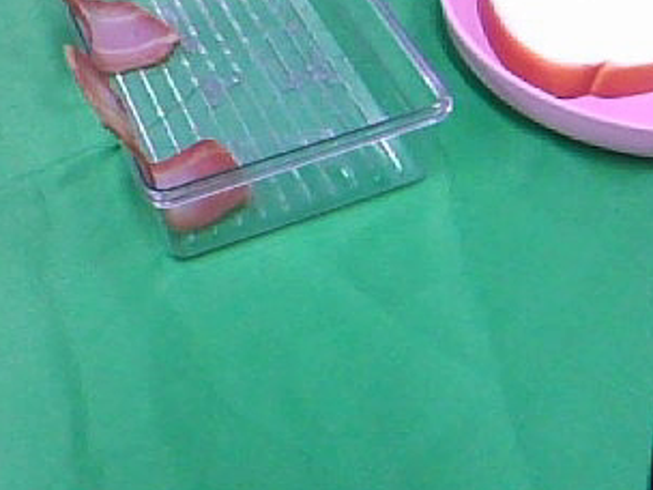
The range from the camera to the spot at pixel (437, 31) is 53.3 cm.
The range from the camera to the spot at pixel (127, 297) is 43.3 cm.
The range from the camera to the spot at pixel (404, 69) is 45.8 cm.
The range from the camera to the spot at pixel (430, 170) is 47.5 cm.
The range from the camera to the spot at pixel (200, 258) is 44.5 cm.
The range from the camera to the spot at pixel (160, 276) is 43.9 cm.
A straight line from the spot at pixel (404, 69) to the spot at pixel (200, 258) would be 12.0 cm long.
